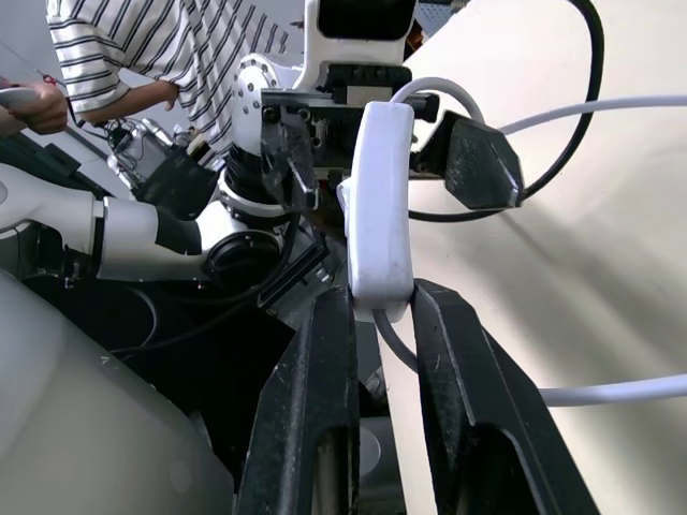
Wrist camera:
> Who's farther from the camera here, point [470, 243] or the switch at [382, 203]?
point [470, 243]
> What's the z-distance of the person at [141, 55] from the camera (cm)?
106.0 cm
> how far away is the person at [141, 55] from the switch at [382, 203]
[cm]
119.9 cm
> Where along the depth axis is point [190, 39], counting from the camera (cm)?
108.1 cm
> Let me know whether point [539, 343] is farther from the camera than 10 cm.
yes
